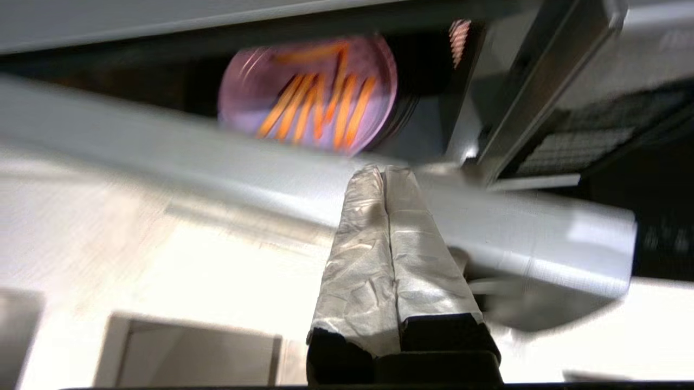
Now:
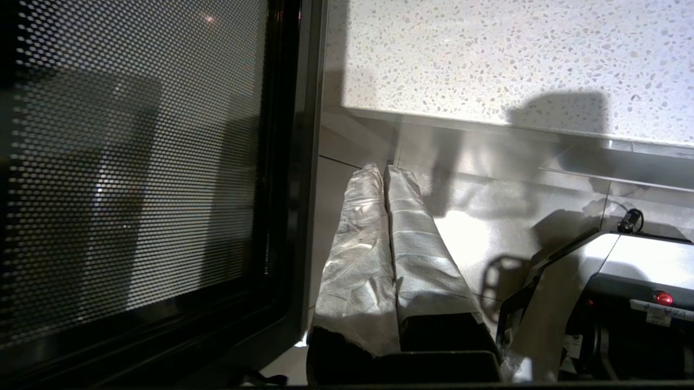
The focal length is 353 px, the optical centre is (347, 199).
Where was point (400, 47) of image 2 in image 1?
[245, 280]
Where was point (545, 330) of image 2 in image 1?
out of view
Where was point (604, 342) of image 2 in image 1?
out of view
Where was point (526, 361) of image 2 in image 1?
out of view
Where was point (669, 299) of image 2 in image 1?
out of view
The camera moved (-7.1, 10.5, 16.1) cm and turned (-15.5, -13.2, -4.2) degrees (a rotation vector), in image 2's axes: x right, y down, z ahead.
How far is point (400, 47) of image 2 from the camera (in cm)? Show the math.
In image 1: (245, 280)
Lens distortion: small
With the camera's turn undone = (245, 280) rotated by (15.5, 13.2, 4.2) degrees = (329, 177)
Shift in y = 177 - 47 = 130 px
Pixels from centre = 177 - 199 = -22 px
Depth = (focal length · move down - pixels from centre · move ahead) / shift = (353 · 10.5 - (-22) · 16.1) / 130 = (3706.5 - (-354.2)) / 130 = 4060.7 / 130 = 31.2 cm
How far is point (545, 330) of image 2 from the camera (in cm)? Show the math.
In image 1: out of view, so can't triangulate
Depth ≈ 77.9 cm
